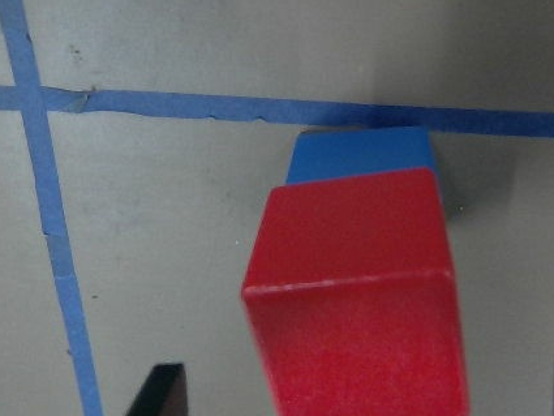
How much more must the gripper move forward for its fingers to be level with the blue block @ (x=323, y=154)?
about 2.1in
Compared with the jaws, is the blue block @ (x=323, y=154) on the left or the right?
left
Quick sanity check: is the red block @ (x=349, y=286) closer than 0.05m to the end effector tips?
yes
